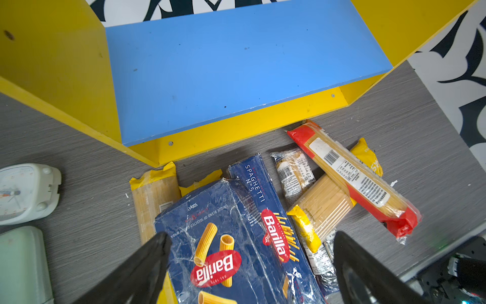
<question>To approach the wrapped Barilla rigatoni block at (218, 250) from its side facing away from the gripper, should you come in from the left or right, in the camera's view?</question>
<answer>left</answer>
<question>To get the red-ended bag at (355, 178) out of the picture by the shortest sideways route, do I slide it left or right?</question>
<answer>right</answer>
